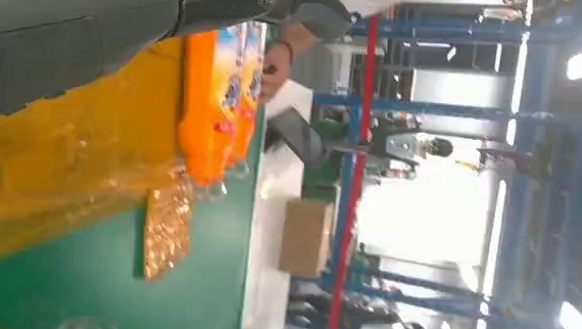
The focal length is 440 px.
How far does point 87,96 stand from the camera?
1.216ft

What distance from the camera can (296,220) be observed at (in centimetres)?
122.7

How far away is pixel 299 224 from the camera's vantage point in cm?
122.6

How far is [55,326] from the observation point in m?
0.39

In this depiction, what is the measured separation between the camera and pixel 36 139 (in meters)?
0.33

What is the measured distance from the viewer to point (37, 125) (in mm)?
322

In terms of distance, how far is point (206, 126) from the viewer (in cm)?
50.8
